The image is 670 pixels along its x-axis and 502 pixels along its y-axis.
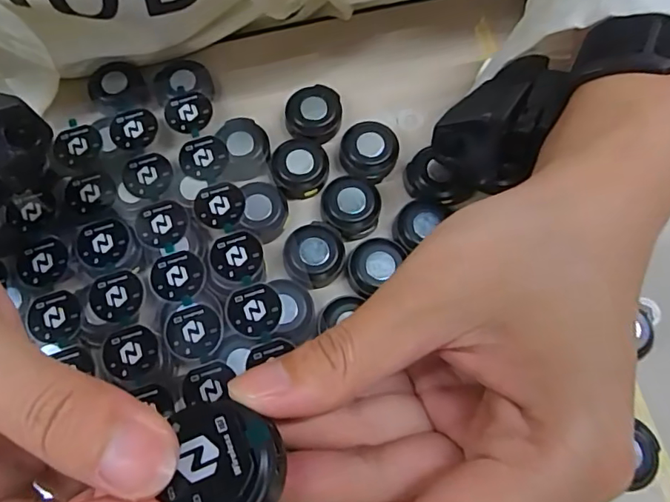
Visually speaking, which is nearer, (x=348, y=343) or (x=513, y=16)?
(x=348, y=343)

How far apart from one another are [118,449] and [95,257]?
0.146 meters

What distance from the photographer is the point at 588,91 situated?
0.177 metres

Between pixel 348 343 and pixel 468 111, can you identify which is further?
pixel 468 111

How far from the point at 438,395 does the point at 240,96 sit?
7.84 inches

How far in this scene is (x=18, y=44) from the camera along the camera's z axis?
205 mm

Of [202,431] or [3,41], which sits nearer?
[202,431]

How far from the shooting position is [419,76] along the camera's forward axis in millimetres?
288

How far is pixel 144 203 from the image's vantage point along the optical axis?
0.239m

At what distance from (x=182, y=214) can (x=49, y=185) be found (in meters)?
0.068

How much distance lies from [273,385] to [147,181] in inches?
6.17

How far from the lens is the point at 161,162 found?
0.805 ft

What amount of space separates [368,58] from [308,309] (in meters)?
0.145

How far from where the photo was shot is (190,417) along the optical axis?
117 mm

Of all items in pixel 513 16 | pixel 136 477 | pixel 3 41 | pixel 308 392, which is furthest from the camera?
pixel 513 16

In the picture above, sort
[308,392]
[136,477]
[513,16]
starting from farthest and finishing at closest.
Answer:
[513,16] > [308,392] > [136,477]

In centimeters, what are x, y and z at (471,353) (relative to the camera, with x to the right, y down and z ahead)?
(3.4, 2.6, 13.0)

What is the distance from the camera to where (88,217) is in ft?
0.767

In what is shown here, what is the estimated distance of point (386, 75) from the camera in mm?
284

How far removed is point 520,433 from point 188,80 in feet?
0.754

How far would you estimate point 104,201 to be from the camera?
23.7 cm

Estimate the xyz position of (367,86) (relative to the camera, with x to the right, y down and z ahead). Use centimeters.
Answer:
(1.6, -8.9, 27.9)

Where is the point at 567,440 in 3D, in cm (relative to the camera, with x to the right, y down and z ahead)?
(4.7, 3.9, 10.8)
